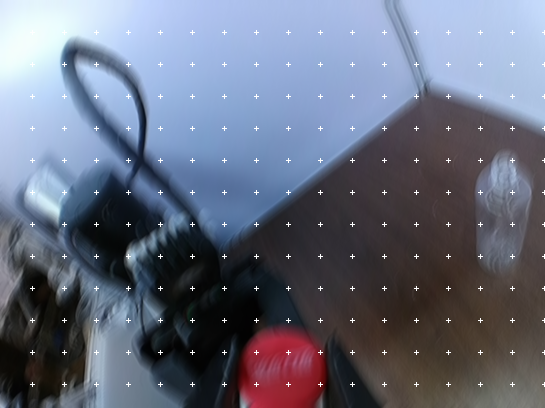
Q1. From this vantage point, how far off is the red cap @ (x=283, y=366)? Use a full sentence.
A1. The red cap @ (x=283, y=366) sits 79 mm from the camera.

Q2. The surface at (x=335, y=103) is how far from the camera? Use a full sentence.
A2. From the lens, the surface at (x=335, y=103) is about 652 mm away.

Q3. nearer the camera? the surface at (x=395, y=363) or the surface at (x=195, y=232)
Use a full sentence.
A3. The surface at (x=395, y=363) and the surface at (x=195, y=232) differ in depth, and the closer of them is the surface at (x=195, y=232).

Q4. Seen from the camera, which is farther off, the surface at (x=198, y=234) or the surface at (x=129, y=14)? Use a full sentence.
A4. Between the surface at (x=198, y=234) and the surface at (x=129, y=14), the greater distance from the camera belongs to the surface at (x=129, y=14).

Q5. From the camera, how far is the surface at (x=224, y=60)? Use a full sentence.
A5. The photo places the surface at (x=224, y=60) at a depth of 526 mm.

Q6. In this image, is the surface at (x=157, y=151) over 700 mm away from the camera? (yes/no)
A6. no

